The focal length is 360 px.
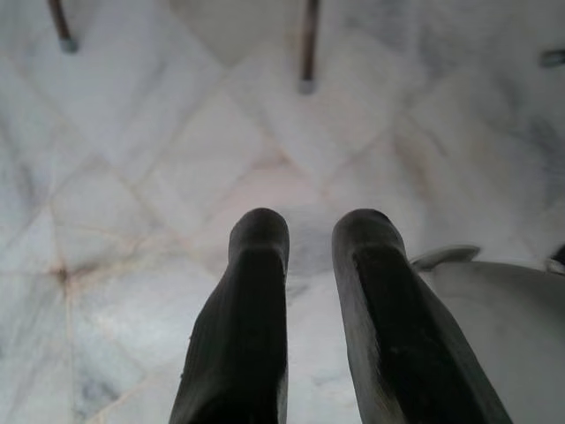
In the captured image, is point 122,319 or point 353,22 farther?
point 122,319

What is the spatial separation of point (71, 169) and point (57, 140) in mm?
57

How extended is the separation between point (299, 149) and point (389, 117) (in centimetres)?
15.2

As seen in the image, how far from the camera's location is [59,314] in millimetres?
649

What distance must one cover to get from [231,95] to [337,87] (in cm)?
17.4

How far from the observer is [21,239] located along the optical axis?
65.5 cm

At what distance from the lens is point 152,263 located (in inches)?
24.63

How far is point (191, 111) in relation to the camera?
60.8 centimetres

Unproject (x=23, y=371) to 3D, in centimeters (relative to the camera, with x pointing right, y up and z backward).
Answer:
(-47.8, -29.4, -66.1)

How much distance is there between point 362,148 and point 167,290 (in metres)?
0.406

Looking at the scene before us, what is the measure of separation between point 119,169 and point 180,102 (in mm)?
158

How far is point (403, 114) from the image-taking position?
1.881 ft

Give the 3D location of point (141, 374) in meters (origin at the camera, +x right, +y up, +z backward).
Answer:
(-0.251, -0.288, -0.634)

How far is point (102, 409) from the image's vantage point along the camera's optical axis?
64.5 centimetres

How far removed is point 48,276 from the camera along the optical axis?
650 mm

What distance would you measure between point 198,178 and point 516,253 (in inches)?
20.87

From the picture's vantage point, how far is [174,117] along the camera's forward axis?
61.3cm

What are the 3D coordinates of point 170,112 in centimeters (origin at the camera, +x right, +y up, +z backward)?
(-19.3, 16.8, -61.3)

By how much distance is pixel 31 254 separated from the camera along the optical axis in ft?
2.144

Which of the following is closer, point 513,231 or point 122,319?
point 513,231

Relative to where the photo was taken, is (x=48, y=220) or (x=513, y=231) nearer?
(x=513, y=231)
